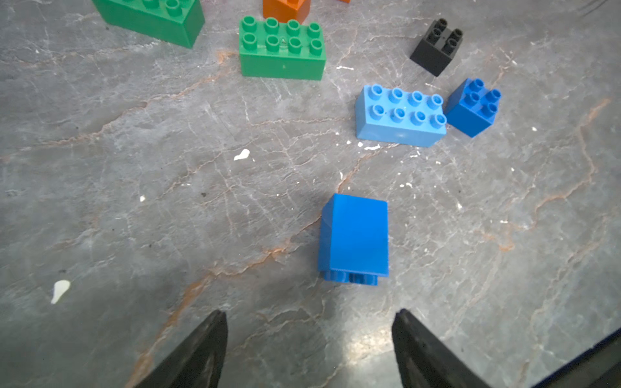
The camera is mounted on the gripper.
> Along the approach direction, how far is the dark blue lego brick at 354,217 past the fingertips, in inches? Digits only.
1.5
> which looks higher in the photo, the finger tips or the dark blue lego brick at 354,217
the dark blue lego brick at 354,217
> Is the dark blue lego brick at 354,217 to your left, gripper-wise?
no
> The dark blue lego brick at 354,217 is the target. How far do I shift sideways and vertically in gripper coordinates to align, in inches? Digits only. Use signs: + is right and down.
(1.0, -1.0)
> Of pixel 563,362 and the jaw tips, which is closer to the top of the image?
the jaw tips
